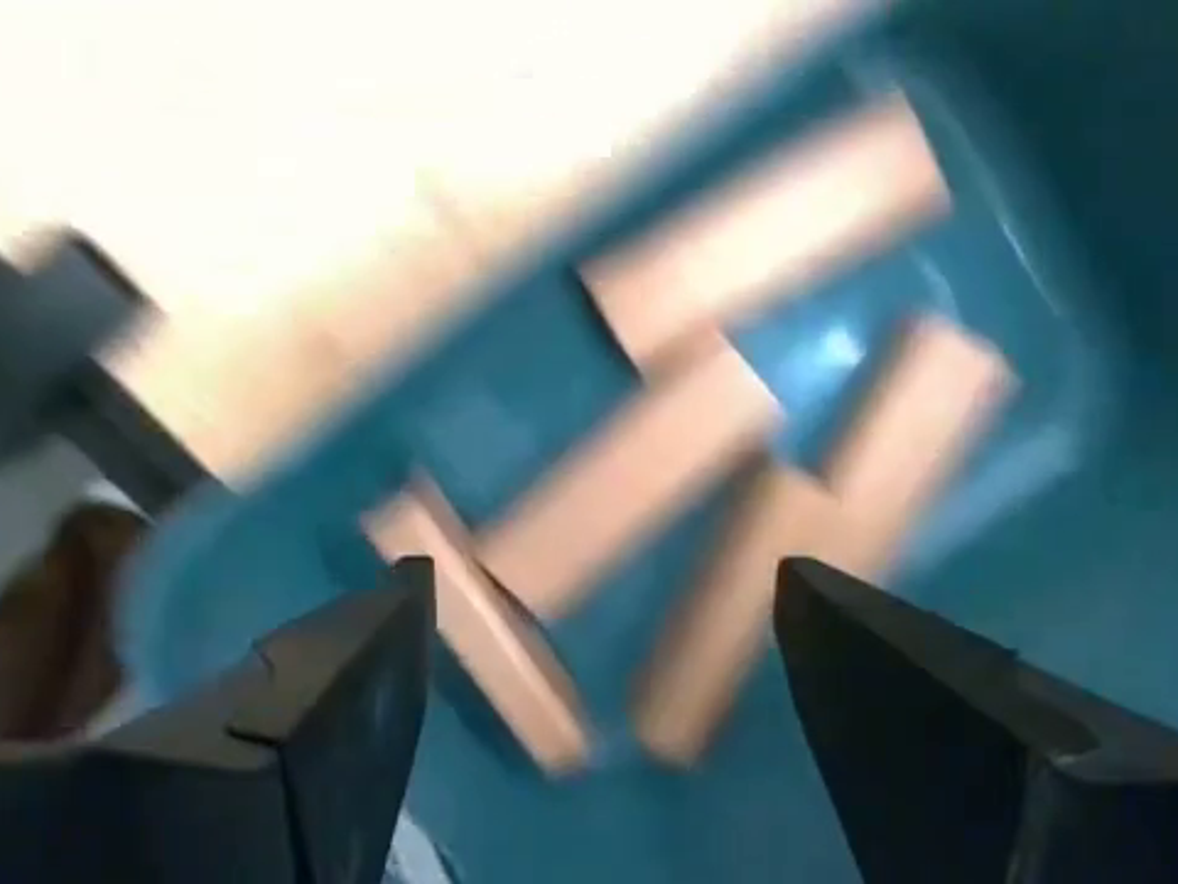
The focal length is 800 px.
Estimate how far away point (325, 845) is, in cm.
6.6
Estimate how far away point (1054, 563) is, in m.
0.178
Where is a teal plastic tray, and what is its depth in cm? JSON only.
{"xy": [1112, 548], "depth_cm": 17.1}
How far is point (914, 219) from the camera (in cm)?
16.3
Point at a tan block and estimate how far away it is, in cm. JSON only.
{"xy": [496, 642], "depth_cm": 18.1}
